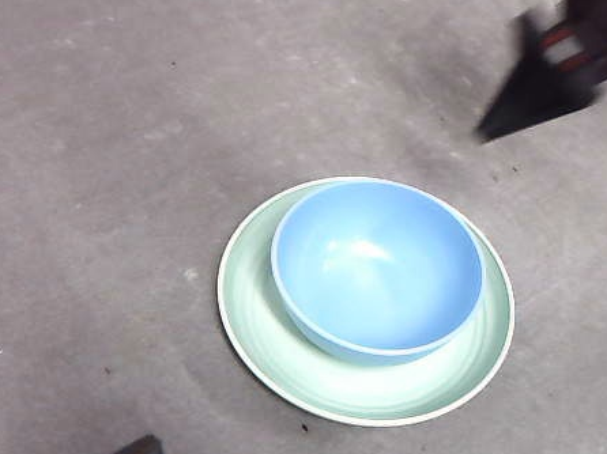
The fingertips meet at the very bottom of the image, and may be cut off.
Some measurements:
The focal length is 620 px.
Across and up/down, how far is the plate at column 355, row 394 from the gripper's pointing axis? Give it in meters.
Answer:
0.025 meters to the left / 0.121 meters down
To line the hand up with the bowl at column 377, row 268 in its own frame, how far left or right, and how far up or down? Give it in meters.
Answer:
0.013 meters to the left / 0.063 meters down
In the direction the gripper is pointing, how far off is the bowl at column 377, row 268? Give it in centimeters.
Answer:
32.2 centimeters
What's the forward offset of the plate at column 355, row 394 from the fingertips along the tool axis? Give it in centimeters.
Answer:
23.9 centimeters
